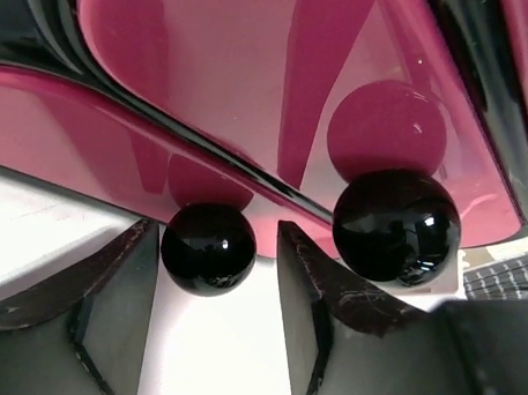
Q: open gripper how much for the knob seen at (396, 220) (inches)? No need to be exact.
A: Just about 1 in.
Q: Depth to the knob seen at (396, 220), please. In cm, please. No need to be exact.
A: Somewhere near 10 cm.
